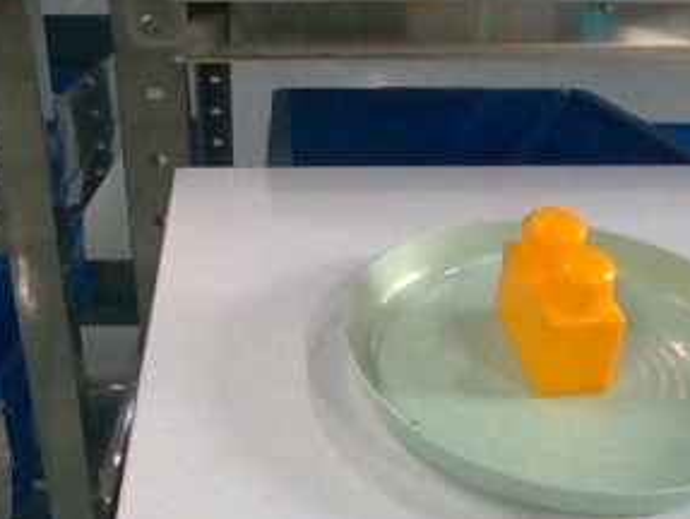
Checking: how far is the metal rack at column 6, row 30 from pixel column 443, row 395? It's about 38.7 cm.
how far is it pixel column 34, row 270 to pixel column 152, row 193 Roughly 10.2 cm.
From the camera, how far is pixel column 592, row 419? 37.8 cm or so.
How far off is the metal rack at column 6, row 30 from whoever took this picture? 60.3 cm from the camera.
Depth-wise, which is further back, pixel column 152, row 193 or pixel column 537, row 376? Farther: pixel column 152, row 193
Compute the depth of pixel column 34, row 270 in camera coordinates. That's 68.9 cm.
How far does pixel column 537, row 376 sit from pixel column 313, row 503? Roughly 10.4 cm.
Going by depth from the camera, is pixel column 133, row 46 the nearer one relative to pixel column 443, row 395? No
